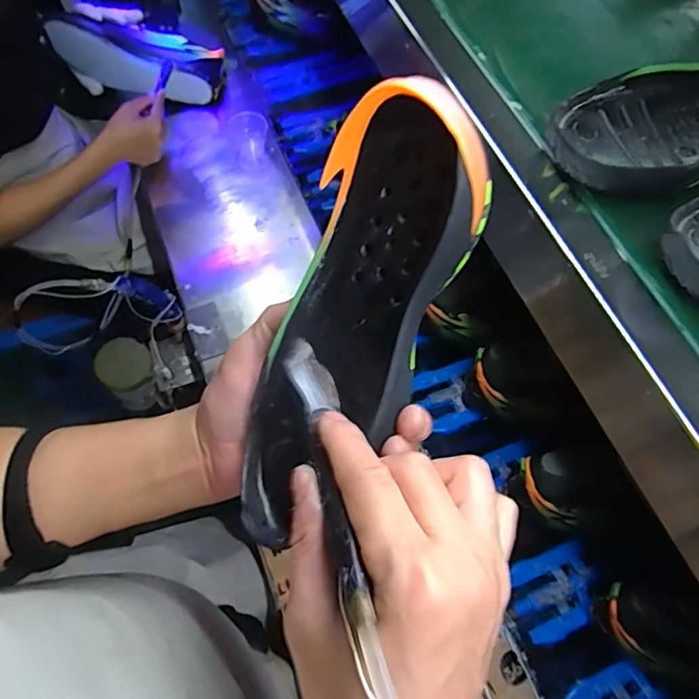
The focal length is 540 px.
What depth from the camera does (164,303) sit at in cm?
74.2

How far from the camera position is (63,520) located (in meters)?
0.331

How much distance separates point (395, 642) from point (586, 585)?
0.630m

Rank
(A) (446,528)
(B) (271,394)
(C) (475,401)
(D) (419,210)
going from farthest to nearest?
(C) (475,401) > (B) (271,394) > (D) (419,210) > (A) (446,528)

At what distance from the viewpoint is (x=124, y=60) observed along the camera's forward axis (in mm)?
905

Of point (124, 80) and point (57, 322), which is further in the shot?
point (57, 322)

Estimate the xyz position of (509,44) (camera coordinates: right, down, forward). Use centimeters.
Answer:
(14.6, -27.9, 49.1)

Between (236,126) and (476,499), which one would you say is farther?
(236,126)

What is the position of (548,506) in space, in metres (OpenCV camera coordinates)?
(0.245, 0.193, 0.660)

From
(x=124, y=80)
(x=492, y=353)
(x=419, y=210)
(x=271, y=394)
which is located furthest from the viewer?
(x=124, y=80)

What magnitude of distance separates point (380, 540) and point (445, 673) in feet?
0.160

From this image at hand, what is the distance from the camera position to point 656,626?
58.1 centimetres

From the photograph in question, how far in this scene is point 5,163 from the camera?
892 millimetres

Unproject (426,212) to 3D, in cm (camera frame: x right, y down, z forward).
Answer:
(3.8, -6.8, 26.6)

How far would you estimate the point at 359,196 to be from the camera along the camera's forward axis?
0.945 ft

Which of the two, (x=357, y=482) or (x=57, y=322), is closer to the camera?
(x=357, y=482)

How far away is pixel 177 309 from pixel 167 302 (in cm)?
2.2

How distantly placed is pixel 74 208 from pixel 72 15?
0.307 meters

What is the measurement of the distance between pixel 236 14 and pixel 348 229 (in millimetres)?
1188

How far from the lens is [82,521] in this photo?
0.336m

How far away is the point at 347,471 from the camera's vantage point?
21.5 centimetres

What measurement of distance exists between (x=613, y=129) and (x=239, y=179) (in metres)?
0.651
